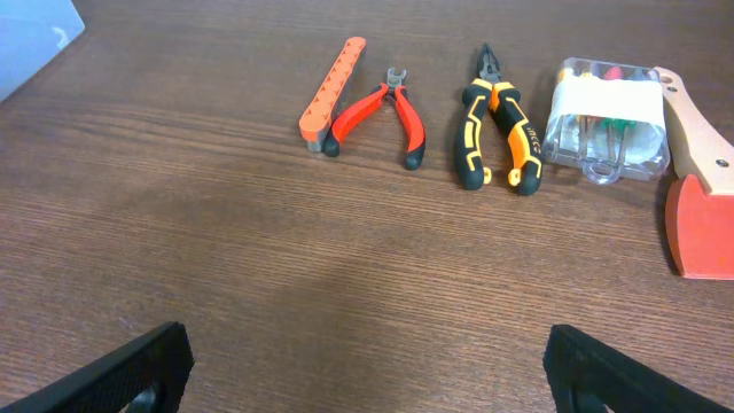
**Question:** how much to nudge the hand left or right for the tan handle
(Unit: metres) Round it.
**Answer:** 0.22 metres right

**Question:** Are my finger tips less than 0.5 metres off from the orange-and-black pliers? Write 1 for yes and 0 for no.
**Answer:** 1

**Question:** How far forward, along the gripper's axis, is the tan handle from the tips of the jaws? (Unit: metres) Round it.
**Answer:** 0.17 metres

